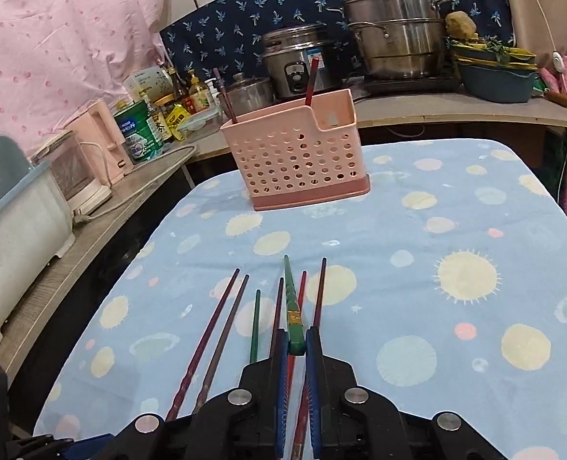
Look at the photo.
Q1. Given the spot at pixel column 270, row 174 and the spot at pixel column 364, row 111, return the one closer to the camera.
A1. Closer: the spot at pixel column 270, row 174

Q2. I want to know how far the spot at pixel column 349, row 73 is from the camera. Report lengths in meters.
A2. Depth: 1.109 metres.

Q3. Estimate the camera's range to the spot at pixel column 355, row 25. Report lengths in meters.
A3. I'd estimate 0.683 metres.

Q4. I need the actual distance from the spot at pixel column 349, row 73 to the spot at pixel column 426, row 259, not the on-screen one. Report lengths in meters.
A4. Estimated: 1.082 metres.

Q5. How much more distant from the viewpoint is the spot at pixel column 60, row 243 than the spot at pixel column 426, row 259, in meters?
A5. About 0.192 metres.

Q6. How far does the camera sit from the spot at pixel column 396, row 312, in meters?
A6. Depth: 0.246 metres.

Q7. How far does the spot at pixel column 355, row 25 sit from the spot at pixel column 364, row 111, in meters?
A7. It's about 0.289 metres.

